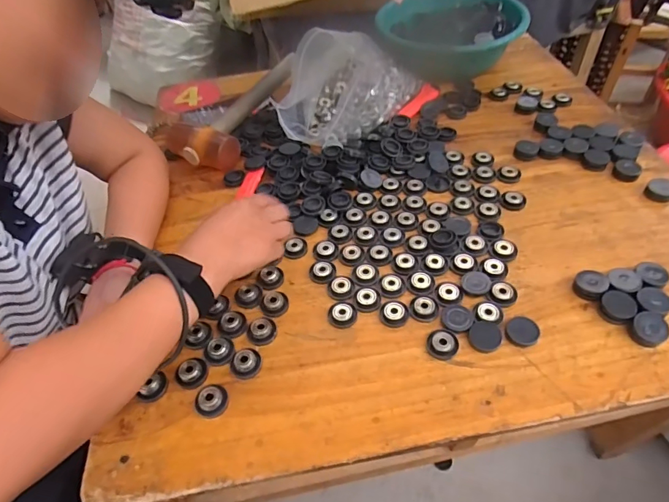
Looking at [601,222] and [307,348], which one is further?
[601,222]

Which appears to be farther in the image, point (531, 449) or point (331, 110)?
point (531, 449)

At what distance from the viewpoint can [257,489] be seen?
0.516m

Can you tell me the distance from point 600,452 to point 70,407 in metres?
0.864

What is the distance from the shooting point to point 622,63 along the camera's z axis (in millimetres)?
1314

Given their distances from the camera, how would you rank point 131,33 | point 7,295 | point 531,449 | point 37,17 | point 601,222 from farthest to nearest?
point 131,33
point 531,449
point 601,222
point 7,295
point 37,17

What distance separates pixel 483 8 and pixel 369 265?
621mm

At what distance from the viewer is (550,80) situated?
78.7 centimetres

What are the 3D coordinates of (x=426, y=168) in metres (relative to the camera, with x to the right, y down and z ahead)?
(0.132, -0.119, 0.643)

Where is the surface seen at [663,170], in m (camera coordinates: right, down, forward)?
(0.451, -0.110, 0.609)

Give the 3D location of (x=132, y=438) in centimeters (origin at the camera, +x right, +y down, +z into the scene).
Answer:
(-19.6, 18.1, 43.0)

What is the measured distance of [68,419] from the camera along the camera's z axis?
0.316 meters

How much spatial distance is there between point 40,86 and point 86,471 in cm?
36.1

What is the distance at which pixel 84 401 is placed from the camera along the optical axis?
0.326m

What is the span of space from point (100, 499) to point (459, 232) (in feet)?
1.539

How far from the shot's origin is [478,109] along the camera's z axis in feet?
2.424

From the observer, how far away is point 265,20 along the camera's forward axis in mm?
1055

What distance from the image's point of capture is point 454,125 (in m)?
0.719

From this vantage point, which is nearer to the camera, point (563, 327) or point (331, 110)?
point (563, 327)

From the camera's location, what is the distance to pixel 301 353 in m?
0.475

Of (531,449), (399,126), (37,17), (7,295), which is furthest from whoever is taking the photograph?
(531,449)

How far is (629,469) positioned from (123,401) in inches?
33.81

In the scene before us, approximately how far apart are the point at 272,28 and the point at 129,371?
0.960m
